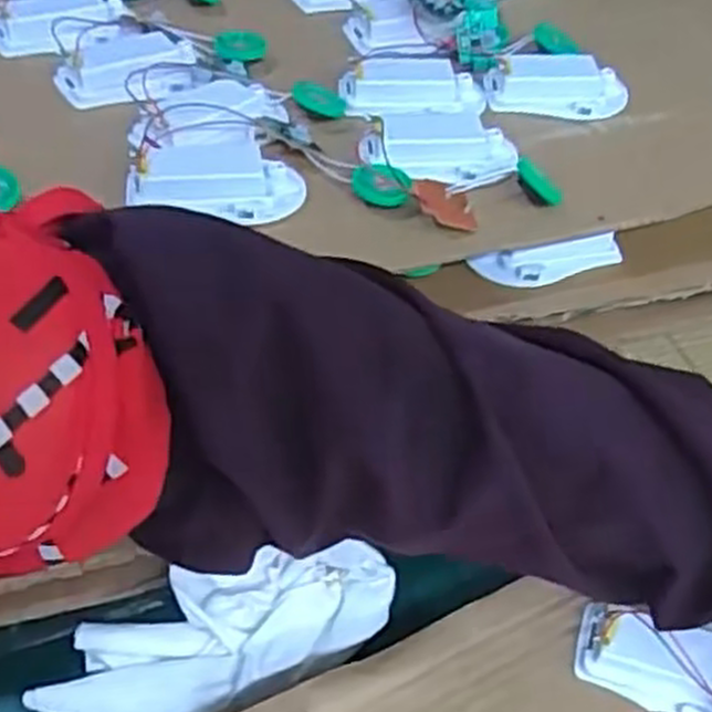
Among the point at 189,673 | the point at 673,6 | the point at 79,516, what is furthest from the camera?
the point at 673,6

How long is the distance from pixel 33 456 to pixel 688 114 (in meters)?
0.409

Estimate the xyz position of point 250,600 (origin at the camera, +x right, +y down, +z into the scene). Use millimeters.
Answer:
(-48, 114, 405)

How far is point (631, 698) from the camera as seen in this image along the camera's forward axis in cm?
35.6

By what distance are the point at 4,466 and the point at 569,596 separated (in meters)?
0.263

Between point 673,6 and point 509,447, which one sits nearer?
point 509,447

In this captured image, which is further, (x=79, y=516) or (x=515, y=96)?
(x=515, y=96)

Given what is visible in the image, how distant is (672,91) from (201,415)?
0.384 m

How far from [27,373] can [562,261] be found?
0.907 ft

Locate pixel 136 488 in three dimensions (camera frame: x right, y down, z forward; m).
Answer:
(-0.060, 0.037, 0.248)

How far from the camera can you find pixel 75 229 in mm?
264

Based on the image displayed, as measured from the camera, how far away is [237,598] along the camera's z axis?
1.332ft

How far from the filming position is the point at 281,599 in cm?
40.1

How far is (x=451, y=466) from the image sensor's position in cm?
26.0

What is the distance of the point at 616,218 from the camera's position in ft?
1.403

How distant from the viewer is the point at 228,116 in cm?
44.8

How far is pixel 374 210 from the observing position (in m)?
0.428

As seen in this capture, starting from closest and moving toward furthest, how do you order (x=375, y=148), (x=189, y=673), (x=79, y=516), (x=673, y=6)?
(x=79, y=516) < (x=189, y=673) < (x=375, y=148) < (x=673, y=6)

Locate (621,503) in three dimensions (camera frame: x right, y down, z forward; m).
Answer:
(0.084, 0.047, 0.267)

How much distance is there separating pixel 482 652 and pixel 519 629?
0.020 metres

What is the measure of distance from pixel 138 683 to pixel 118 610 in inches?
1.69

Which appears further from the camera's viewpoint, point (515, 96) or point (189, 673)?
point (515, 96)

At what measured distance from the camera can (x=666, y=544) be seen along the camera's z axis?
276 millimetres
